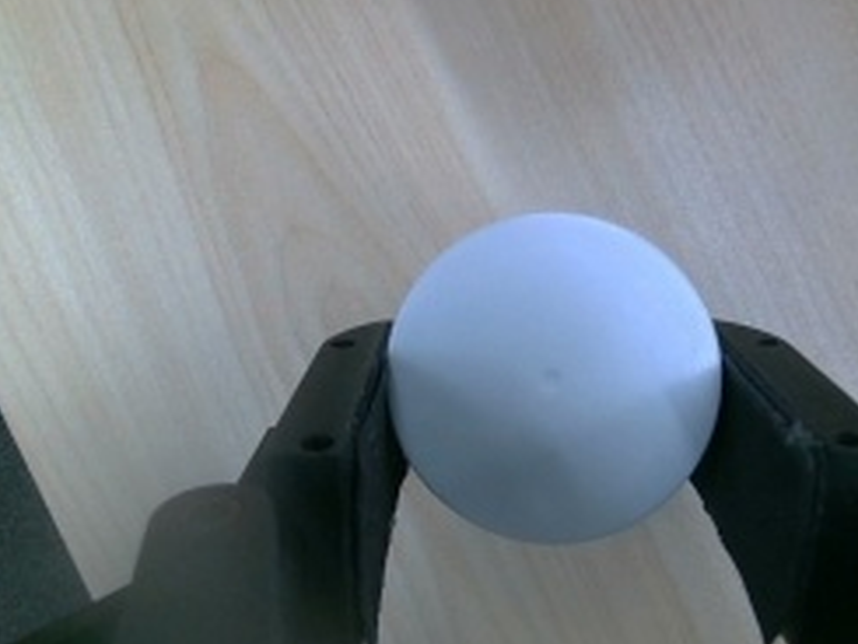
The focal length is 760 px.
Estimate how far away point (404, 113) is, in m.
0.15
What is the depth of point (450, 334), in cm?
9.0
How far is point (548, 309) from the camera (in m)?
0.09
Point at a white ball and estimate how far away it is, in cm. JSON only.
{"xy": [555, 355], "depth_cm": 8.8}
